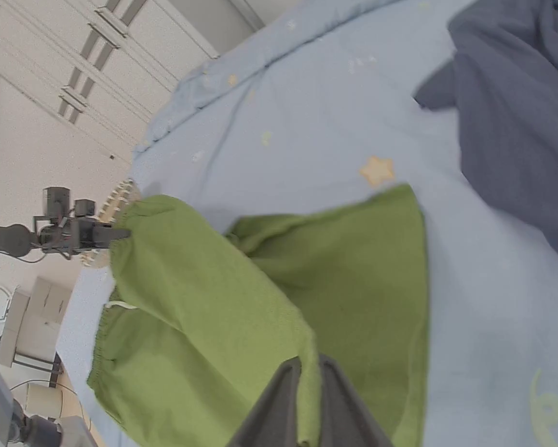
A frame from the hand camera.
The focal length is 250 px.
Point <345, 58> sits 40 cm from the camera.
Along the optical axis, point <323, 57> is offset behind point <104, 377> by 11 cm.
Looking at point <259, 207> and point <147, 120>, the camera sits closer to point <259, 207>.
